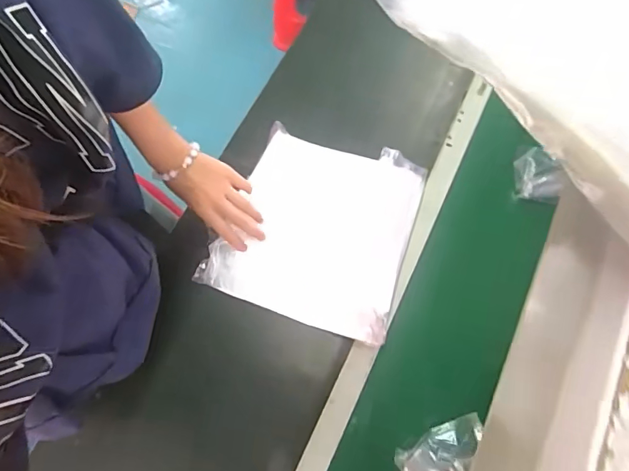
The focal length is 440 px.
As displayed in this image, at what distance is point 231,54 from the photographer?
1.60 meters

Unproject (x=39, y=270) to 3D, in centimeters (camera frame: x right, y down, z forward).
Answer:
(-20.3, 2.6, 32.1)

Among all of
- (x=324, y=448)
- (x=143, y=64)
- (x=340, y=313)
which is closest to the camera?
(x=143, y=64)

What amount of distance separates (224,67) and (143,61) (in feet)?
4.44

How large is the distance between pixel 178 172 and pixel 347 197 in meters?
0.24

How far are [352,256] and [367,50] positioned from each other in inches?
16.29

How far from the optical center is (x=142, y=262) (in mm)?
484

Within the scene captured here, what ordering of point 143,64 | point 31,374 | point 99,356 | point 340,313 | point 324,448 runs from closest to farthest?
point 31,374 < point 143,64 < point 99,356 < point 324,448 < point 340,313

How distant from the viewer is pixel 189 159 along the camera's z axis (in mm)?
524

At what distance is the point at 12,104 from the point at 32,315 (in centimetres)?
14.5

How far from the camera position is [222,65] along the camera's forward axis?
159.5 centimetres

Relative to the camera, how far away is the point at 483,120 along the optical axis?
669 millimetres

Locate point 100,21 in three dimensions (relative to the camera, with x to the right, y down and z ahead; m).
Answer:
(-0.146, -0.146, 0.297)

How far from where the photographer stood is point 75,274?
35.0 centimetres

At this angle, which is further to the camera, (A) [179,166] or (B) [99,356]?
(A) [179,166]

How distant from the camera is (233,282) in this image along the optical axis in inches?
23.51

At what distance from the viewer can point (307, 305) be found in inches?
23.03

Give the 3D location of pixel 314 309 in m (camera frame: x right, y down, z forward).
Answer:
(0.000, 0.099, 0.581)

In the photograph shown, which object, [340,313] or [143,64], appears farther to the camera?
[340,313]

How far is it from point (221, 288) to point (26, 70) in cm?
38.5

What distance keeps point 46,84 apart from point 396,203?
451 mm

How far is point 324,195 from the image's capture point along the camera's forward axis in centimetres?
64.1

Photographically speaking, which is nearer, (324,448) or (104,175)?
(104,175)
